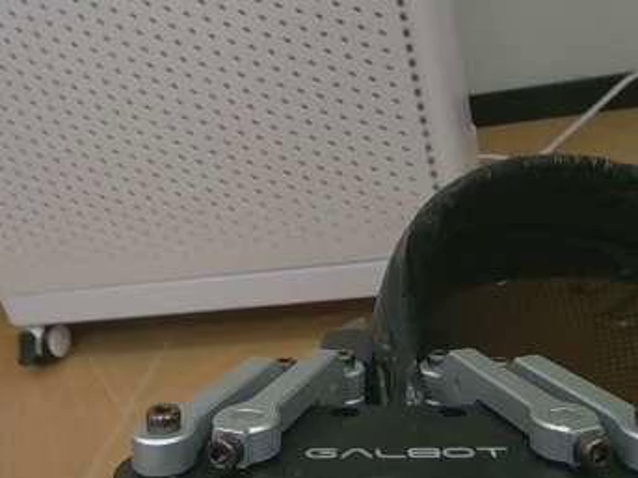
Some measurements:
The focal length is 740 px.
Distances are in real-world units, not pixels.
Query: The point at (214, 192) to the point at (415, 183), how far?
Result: Roughly 20.5 centimeters
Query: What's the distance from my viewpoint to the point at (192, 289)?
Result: Roughly 81.9 centimeters
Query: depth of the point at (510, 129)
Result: Roughly 118.3 centimeters
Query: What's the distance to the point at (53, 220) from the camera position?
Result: Roughly 80.7 centimeters
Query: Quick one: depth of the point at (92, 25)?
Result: Roughly 67.5 centimeters
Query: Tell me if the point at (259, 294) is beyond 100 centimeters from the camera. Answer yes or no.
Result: No
